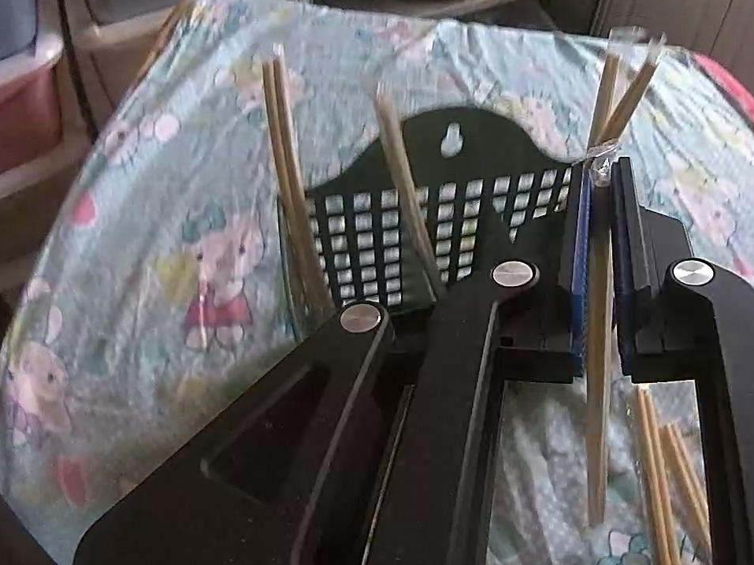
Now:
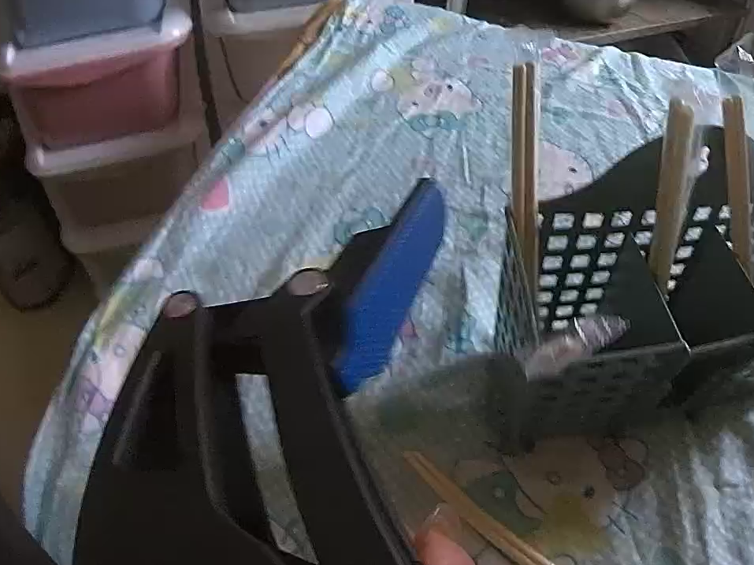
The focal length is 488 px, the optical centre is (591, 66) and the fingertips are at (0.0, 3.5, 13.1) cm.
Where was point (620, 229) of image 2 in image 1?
[390, 209]
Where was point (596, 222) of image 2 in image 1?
[364, 202]
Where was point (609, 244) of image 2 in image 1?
[386, 223]
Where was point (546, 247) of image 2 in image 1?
[327, 230]
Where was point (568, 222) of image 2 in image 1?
[339, 205]
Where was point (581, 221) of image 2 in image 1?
[351, 202]
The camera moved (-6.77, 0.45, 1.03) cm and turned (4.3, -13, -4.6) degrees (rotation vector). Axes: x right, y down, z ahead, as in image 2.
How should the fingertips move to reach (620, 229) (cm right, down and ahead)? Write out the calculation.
Same point in image 1: (390, 209)
Lens distortion: too large to triangulate
Estimated depth ≈ 22.3 cm
Right of the camera ≈ 1.4 cm
Down from the camera ≈ 7.8 cm
Offset = (right, down, depth) − fingertips = (1.4, 7.8, 22.3) − (0.0, 3.5, 13.1) = (1.4, 4.3, 9.2) cm
Is that point where the fingertips would close? no
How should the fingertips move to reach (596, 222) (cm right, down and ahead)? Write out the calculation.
Same point in image 1: (364, 202)
Lens distortion: too large to triangulate
Estimated depth ≈ 21.7 cm
Right of the camera ≈ 0.2 cm
Down from the camera ≈ 7.2 cm
Offset = (right, down, depth) − fingertips = (0.2, 7.2, 21.7) − (0.0, 3.5, 13.1) = (0.2, 3.7, 8.6) cm
Is that point where the fingertips would close? no
